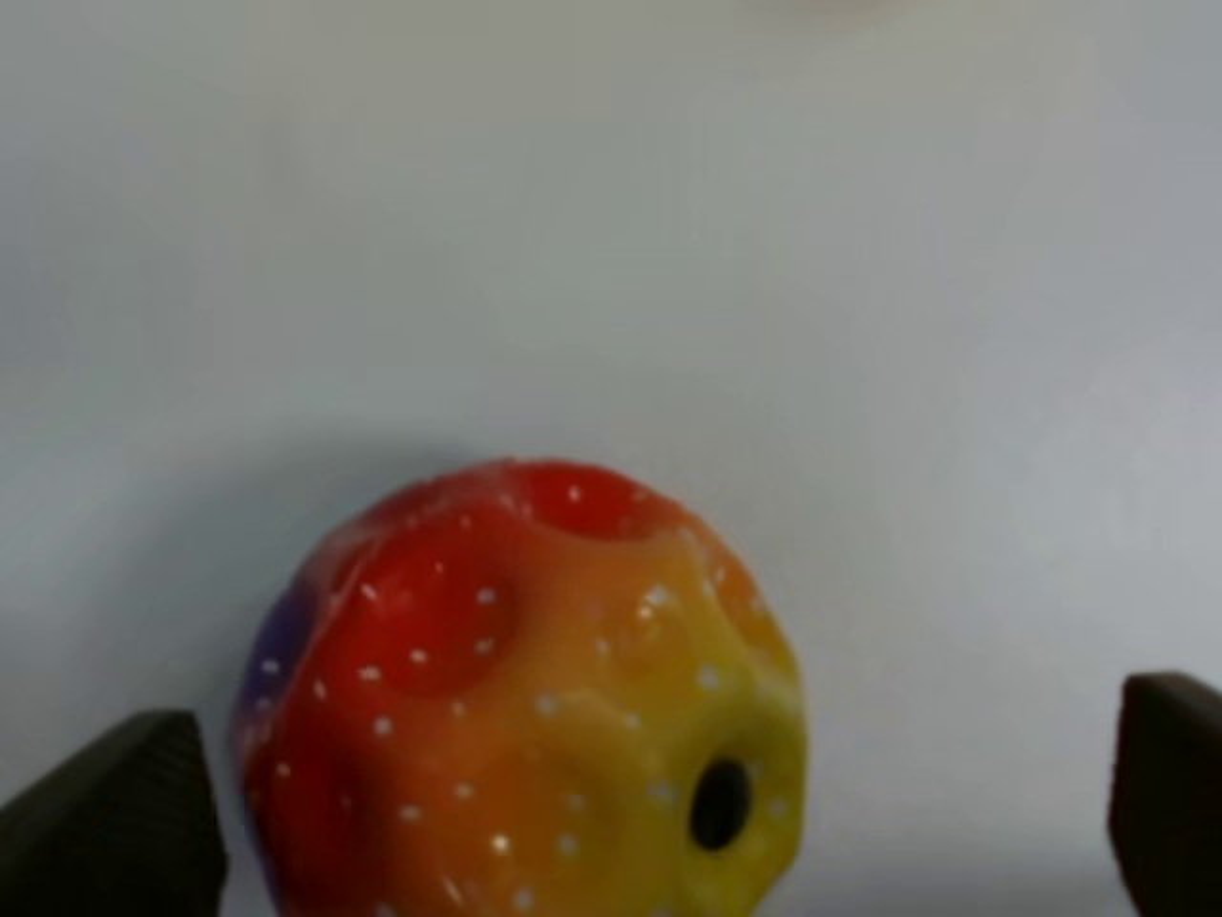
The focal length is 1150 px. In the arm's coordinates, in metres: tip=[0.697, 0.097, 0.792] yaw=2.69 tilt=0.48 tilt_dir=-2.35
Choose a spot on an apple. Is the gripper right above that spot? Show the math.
Apple: pixel (526, 696)
Going straight down, the gripper lands at: (653, 747)
Offset right in the image: about -0.016 m
Offset up in the image: about 0.009 m
Image right, in the arm's axes = (cos(yaw), sin(yaw)) = (cos(2.69), sin(2.69)) = (-0.900, 0.436)
Image up, in the arm's axes = (-sin(yaw), cos(yaw)) = (-0.436, -0.900)
Move = offset right * image right + offset up * image up = -0.016 * (-0.900, 0.436) + 0.009 * (-0.436, -0.900) = (0.010, -0.015) m
Goal = tip + move = (0.697, 0.097) + (0.010, -0.015) = (0.707, 0.082) m
Distance to move = sqrt(0.010^2 + (-0.015)^2) = 0.018 m
Lined up (within 0.02 m)? 0.018 < 0.02, so yes
